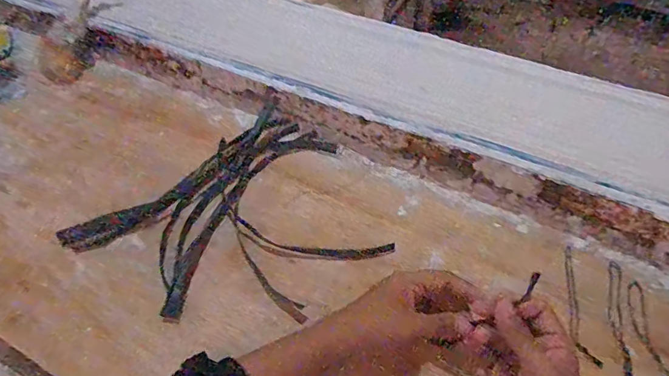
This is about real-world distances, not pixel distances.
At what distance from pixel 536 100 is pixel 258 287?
391mm

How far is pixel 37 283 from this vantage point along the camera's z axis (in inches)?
18.01

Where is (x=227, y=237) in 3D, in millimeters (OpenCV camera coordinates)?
(-114, 53, 493)

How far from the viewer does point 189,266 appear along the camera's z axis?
467mm

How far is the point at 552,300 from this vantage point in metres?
0.45

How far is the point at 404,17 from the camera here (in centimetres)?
157.9

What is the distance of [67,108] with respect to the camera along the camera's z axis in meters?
0.63

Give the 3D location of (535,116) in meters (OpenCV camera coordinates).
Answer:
(0.242, -0.086, 0.555)

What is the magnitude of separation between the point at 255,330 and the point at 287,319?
0.03 metres

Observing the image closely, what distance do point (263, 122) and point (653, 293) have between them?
469mm

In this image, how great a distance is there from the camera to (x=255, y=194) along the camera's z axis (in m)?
0.54

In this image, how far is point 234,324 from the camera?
43.5 centimetres

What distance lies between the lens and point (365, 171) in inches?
22.09

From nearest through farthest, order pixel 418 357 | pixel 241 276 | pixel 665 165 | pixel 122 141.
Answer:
pixel 418 357
pixel 241 276
pixel 665 165
pixel 122 141

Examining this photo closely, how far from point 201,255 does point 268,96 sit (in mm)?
234

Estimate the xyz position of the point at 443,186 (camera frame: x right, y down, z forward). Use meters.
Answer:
(0.130, -0.002, 0.550)

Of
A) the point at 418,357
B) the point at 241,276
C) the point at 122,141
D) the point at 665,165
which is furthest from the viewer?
the point at 122,141

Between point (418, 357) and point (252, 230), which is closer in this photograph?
point (418, 357)

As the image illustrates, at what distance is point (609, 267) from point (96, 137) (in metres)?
0.61

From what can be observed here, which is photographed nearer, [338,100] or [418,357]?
[418,357]

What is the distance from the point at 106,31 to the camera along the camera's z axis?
643mm

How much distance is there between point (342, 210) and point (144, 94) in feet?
1.17

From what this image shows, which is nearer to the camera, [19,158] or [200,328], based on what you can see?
[200,328]
